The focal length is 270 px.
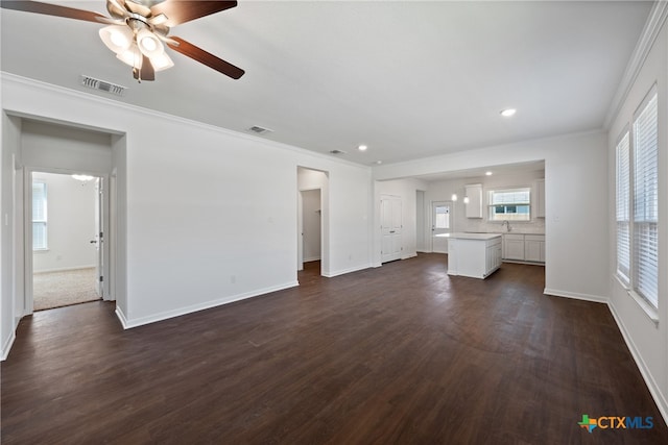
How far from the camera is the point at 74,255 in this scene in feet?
22.7

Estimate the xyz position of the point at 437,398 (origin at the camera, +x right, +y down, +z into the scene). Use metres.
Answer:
(0.78, 1.33, 2.01)

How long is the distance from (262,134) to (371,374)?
381 cm

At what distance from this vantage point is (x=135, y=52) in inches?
70.6

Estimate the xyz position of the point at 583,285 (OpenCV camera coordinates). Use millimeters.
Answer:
(4048, 1014, 4301)

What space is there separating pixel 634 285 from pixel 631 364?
78 centimetres

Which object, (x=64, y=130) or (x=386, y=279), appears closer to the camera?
(x=64, y=130)

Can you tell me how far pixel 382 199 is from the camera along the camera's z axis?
781 centimetres

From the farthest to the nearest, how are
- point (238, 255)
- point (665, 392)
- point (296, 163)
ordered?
1. point (296, 163)
2. point (238, 255)
3. point (665, 392)

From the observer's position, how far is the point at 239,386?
2188 millimetres

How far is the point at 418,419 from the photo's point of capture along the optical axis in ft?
5.92

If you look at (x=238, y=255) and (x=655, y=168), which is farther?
(x=238, y=255)

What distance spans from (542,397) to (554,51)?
108 inches

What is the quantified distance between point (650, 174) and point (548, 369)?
1.86 metres

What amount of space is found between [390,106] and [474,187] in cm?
667

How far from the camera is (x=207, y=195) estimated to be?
399 centimetres

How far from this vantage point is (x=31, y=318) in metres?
3.60

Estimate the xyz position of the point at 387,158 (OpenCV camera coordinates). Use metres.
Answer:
(1.25, -1.48, 6.18)

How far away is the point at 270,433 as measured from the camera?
1707 millimetres

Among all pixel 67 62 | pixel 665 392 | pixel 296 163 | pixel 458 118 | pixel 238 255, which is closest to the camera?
pixel 665 392

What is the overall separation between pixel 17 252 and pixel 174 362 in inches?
113

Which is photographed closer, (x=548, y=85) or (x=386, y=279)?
(x=548, y=85)

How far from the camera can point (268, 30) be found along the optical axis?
1.97 metres
